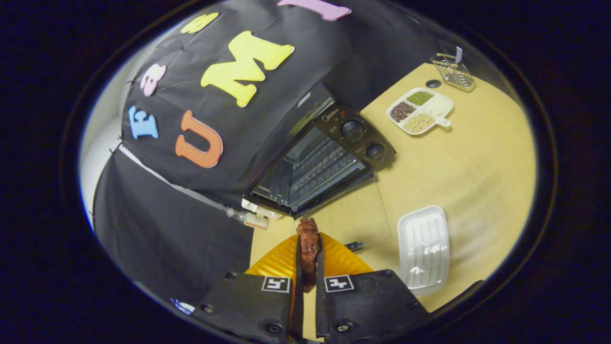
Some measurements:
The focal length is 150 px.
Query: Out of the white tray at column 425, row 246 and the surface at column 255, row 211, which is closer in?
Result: white tray at column 425, row 246
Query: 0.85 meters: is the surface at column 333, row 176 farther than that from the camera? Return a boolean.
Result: false
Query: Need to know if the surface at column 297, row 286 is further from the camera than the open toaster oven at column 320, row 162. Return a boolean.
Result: false
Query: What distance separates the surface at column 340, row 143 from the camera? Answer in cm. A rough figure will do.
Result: 26
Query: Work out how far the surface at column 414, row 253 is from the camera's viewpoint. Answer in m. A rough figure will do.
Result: 0.16
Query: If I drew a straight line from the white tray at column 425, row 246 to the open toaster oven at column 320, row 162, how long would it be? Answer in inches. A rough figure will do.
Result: 14
